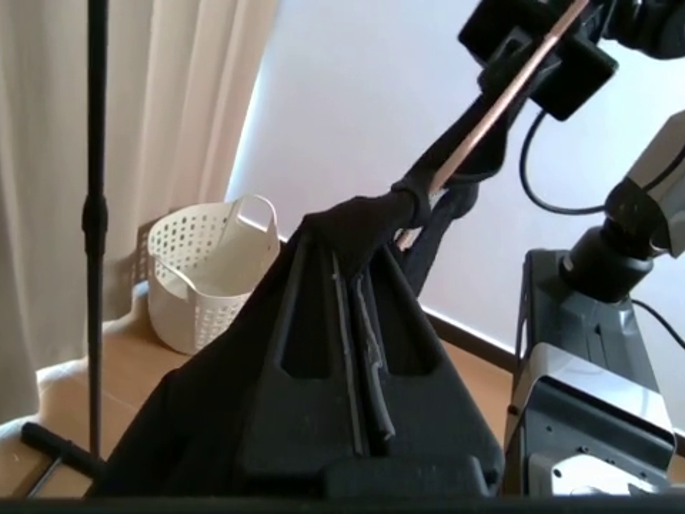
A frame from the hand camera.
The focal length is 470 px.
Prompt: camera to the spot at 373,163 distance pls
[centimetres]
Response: 147.0 cm

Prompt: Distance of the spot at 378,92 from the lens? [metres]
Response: 1.349 m

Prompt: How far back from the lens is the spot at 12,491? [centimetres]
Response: 95.9 cm

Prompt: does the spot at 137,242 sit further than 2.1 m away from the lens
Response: no

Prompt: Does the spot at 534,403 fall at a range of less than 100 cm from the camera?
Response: yes

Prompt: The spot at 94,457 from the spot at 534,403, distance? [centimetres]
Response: 97.9 cm

